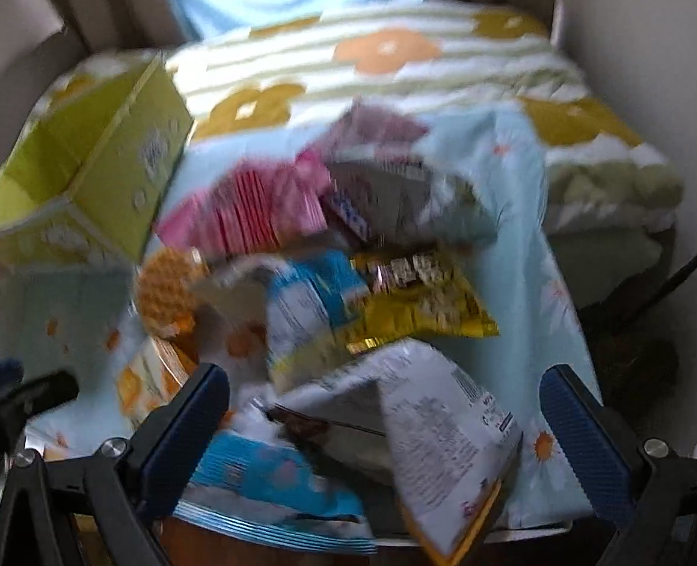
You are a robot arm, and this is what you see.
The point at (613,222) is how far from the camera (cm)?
45.9 centimeters

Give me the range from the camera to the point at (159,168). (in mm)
380 millimeters

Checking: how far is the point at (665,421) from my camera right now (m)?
0.551 meters

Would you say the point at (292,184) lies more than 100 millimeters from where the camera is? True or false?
True

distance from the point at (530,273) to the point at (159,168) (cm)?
40.7 centimeters

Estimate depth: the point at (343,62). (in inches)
32.8 inches

